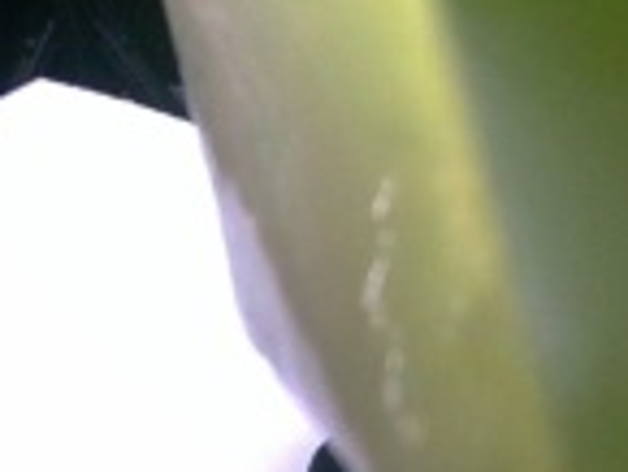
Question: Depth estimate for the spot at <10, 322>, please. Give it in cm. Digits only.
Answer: 42.7

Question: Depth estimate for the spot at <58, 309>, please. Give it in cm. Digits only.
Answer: 43.4

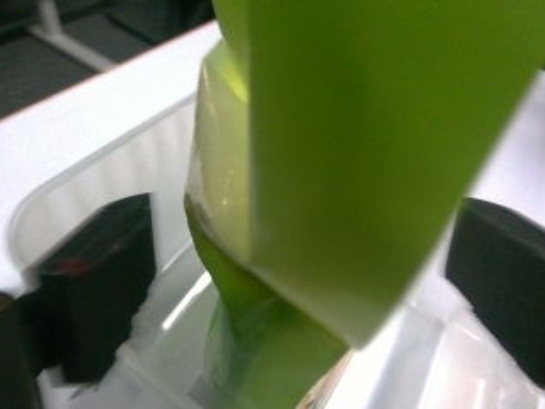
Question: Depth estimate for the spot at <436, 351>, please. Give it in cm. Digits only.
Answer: 20.9

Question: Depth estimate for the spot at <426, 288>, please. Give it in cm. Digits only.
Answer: 23.7

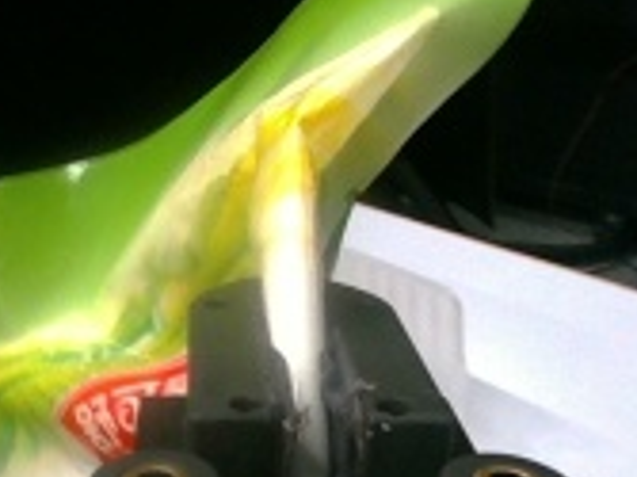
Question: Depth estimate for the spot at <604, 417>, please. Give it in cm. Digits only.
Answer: 46.8

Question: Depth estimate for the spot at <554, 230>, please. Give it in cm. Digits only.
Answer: 182.4

